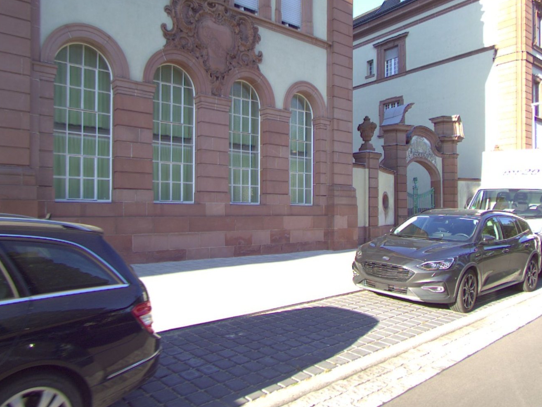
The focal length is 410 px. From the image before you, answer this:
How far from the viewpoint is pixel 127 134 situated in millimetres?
9429

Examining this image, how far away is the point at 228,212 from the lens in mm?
11297

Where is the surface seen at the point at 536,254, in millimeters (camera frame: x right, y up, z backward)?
(4951, -924, -8279)

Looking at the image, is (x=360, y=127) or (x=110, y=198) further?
(x=360, y=127)

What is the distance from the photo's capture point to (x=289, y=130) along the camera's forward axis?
13.5 m

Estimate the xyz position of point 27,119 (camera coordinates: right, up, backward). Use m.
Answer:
(-4.95, 1.65, -7.89)

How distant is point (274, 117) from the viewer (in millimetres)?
12486

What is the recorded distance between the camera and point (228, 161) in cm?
1222

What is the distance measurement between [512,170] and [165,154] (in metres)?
9.07

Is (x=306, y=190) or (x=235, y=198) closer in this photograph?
(x=235, y=198)

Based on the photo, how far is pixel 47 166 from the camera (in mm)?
8238

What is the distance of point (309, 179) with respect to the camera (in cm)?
1435

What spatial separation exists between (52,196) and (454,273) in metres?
7.66

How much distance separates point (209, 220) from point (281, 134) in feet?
11.9

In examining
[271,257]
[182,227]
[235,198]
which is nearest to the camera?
[182,227]

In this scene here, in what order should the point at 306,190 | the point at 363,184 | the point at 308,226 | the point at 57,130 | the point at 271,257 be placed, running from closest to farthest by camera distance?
the point at 57,130
the point at 271,257
the point at 308,226
the point at 306,190
the point at 363,184

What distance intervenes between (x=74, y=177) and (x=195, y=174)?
10.2 ft

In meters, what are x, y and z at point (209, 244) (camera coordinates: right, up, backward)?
(-1.65, -1.05, -10.85)

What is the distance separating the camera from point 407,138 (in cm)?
1921

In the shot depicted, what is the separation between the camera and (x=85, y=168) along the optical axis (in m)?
9.45

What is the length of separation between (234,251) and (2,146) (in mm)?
6171

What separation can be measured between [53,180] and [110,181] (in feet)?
4.20

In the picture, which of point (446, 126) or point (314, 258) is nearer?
point (314, 258)
